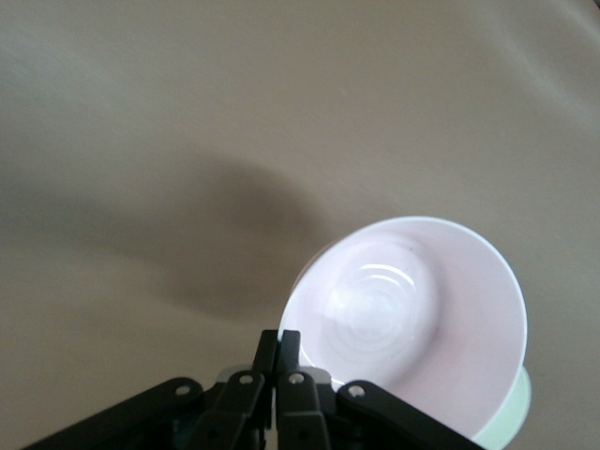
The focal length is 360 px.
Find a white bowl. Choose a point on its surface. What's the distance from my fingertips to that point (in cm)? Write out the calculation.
Where the fingertips would meet: pixel (280, 366), depth ~ 16.4 cm
White bowl: pixel (409, 307), depth ~ 20.4 cm
Ahead = object depth - fingertip depth = 20.4 - 16.4 = 4.0 cm
Right of the fingertips ~ 7.0 cm
Down from the fingertips ~ -1.8 cm
Total distance = sqrt(ahead**2 + right**2 + down**2) = sqrt(4.0**2 + 7.0**2 + (-1.8)**2) = 8.3 cm
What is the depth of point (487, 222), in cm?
31.8
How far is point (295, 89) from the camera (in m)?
0.261
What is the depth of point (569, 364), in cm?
37.1
